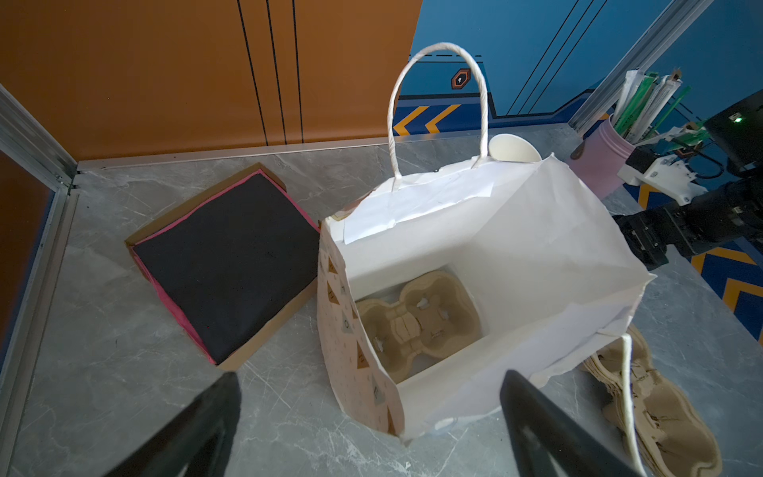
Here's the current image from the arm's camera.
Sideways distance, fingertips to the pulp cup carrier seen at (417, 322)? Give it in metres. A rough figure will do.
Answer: With respect to the gripper tips, the lateral displacement of the pulp cup carrier seen at (417, 322) is 0.06 m to the right.
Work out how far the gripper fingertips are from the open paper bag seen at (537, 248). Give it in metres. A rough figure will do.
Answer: The gap between the jaw tips and the open paper bag seen at (537, 248) is about 0.24 m.
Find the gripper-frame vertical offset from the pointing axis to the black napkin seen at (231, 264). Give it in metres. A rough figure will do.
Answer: The up/down offset of the black napkin seen at (231, 264) from the tool axis, in the gripper's frame, is 0.11 m down.
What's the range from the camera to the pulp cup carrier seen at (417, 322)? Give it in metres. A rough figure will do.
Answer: The distance between the camera and the pulp cup carrier seen at (417, 322) comes out to 0.36 m.
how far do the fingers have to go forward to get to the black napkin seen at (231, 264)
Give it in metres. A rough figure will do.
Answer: The approach depth from the fingertips to the black napkin seen at (231, 264) is about 0.24 m.
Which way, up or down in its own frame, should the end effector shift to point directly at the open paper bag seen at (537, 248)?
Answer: To aim directly at the open paper bag seen at (537, 248), the end effector must shift, in its own frame, down.
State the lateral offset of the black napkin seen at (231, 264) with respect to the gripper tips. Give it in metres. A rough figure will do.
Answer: Centering the tool tip on the black napkin seen at (231, 264) calls for a sideways translation of 0.19 m to the left.
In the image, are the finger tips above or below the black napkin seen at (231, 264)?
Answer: In the image, the finger tips are below the black napkin seen at (231, 264).
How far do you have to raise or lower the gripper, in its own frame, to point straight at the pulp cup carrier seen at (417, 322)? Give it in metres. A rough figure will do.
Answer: The TCP, moving up or down in the gripper frame to center on the pulp cup carrier seen at (417, 322), needs to go 0.18 m down.
